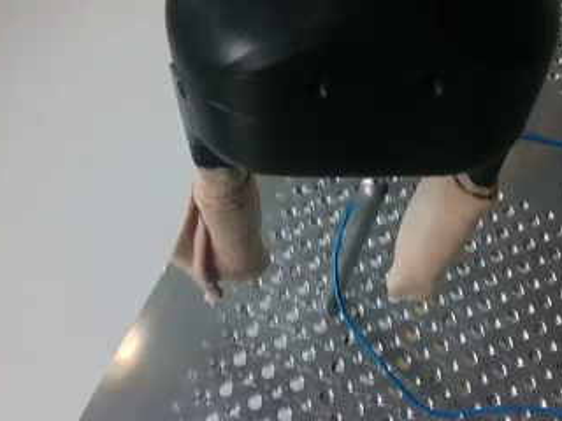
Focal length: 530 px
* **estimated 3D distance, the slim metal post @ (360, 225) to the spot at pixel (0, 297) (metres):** 0.251
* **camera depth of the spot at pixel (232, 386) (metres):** 0.334
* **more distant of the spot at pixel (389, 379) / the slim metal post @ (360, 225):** spot at pixel (389, 379)
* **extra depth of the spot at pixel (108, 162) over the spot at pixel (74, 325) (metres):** 0.060
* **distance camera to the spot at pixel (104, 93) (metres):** 0.437
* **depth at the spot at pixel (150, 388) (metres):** 0.331
